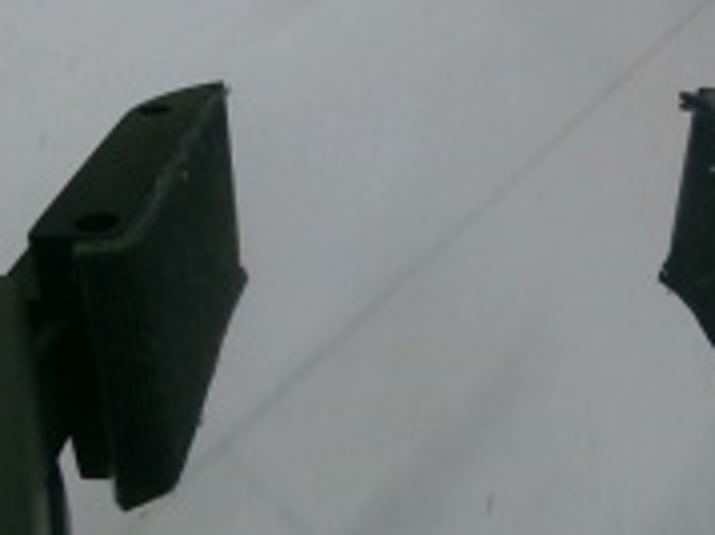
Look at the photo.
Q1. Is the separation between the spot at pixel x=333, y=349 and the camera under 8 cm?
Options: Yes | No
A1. No

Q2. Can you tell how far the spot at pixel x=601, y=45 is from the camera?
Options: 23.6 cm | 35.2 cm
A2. 23.6 cm

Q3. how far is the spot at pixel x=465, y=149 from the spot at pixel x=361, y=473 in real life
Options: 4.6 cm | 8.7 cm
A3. 8.7 cm

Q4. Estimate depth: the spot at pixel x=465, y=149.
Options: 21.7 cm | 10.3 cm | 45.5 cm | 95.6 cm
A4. 21.7 cm

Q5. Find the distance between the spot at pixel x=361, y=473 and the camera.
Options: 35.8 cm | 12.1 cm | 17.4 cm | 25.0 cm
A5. 17.4 cm

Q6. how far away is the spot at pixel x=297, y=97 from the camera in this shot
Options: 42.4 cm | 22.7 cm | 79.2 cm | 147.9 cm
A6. 22.7 cm

